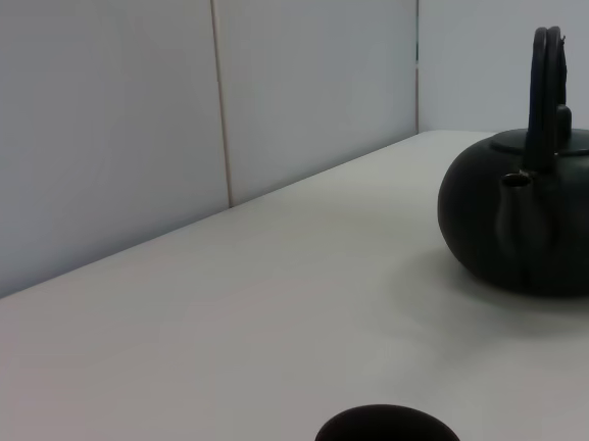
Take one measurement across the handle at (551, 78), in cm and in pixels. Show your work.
Actual size ≈ 8.5 cm
Endpoints: (544, 171), (556, 27)
Size in pixels = √((556 - 544)² + (171 - 27)²) = 144 px
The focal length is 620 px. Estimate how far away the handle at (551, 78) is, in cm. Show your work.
Depth = focal length × actual size / size in pixels = 620 × 8.5 / 144 = 36.6 cm
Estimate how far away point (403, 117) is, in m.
0.88
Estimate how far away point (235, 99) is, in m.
0.60
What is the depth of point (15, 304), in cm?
43.0
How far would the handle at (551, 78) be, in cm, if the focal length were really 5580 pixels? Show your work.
Depth = focal length × actual size / size in pixels = 5580 × 8.5 / 144 = 329.4 cm
